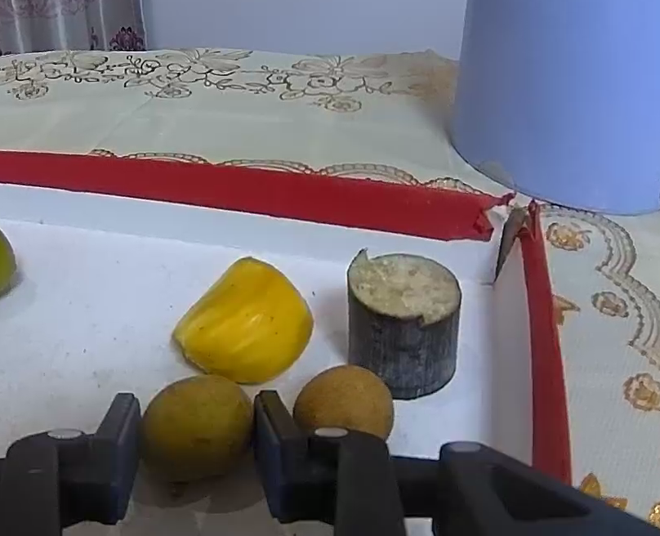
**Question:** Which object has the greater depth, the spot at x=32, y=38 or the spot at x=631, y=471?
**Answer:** spot at x=32, y=38

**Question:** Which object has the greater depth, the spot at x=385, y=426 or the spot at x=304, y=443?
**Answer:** spot at x=385, y=426

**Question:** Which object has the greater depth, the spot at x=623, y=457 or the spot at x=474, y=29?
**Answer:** spot at x=474, y=29

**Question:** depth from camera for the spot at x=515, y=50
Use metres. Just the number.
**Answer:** 0.291

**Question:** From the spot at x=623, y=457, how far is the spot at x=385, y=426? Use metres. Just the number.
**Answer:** 0.084

